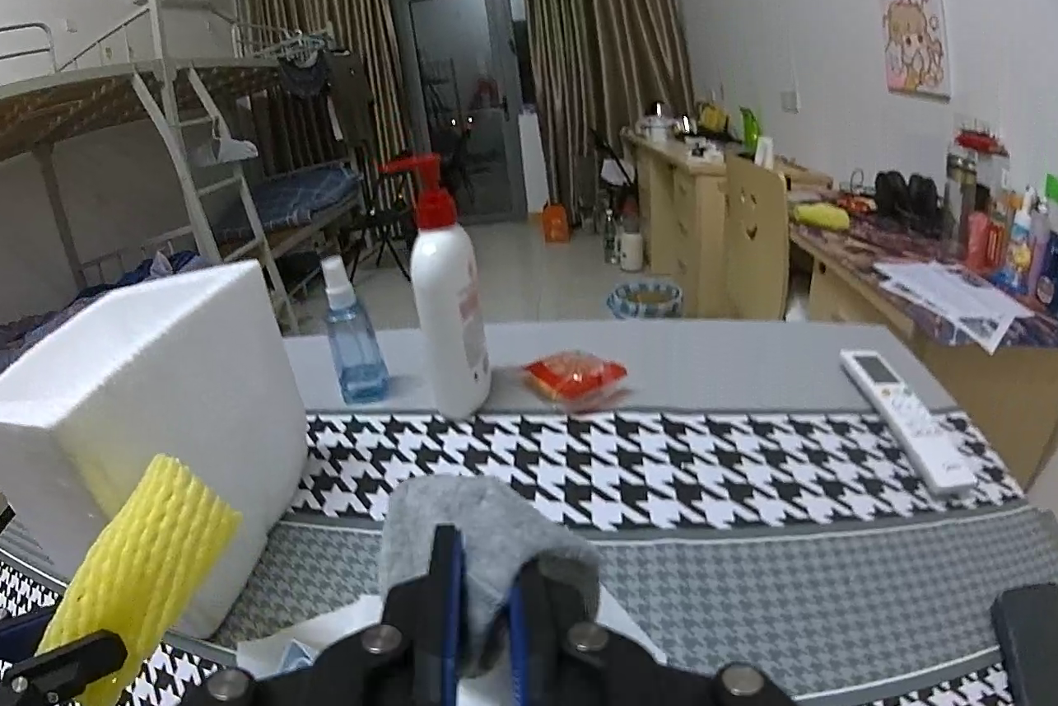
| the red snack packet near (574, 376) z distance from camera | 15.2 in |
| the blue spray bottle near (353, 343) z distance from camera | 16.2 in |
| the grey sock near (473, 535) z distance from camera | 4.5 in |
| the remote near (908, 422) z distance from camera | 11.4 in |
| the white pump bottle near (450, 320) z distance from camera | 13.9 in |
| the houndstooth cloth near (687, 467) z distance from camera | 12.6 in |
